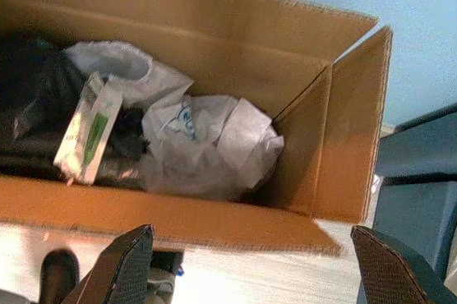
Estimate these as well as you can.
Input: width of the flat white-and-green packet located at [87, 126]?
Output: About 5.0cm.
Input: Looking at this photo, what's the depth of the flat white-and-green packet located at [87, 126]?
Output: About 37.8cm.
